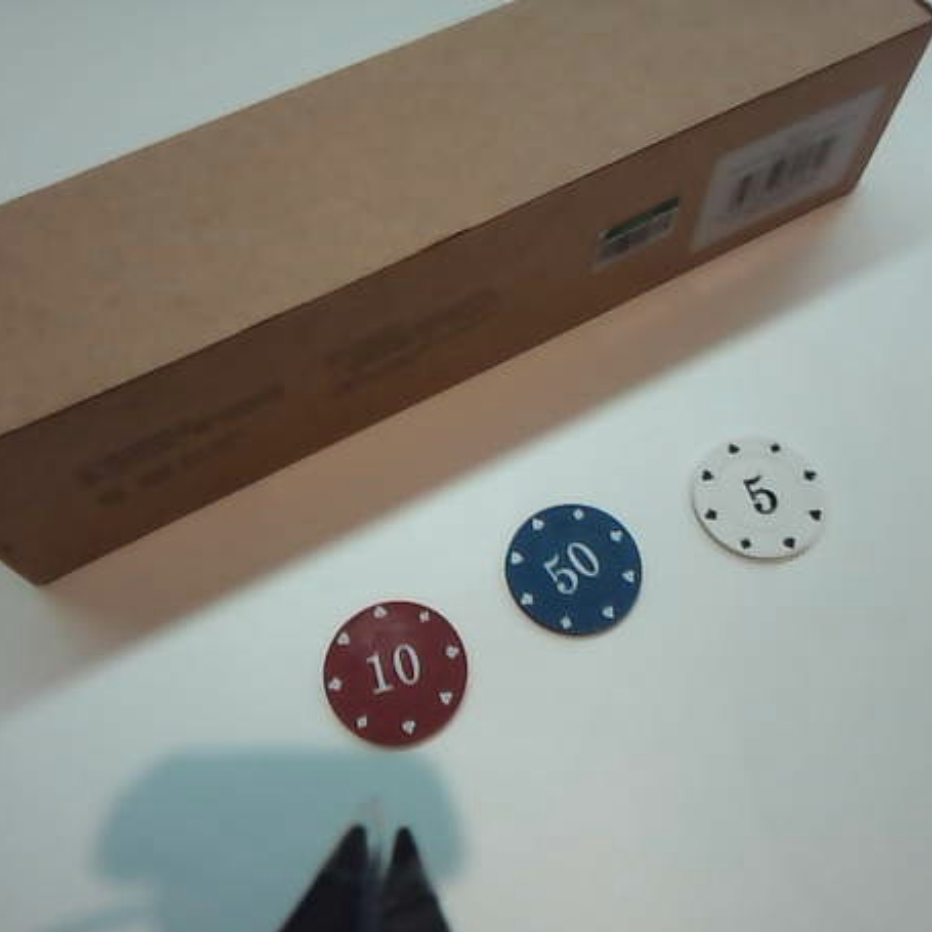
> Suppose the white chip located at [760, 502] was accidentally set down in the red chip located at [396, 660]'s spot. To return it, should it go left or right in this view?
right
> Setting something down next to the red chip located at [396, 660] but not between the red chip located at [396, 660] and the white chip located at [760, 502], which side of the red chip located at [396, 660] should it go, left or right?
left
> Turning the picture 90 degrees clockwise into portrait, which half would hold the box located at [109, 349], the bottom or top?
top
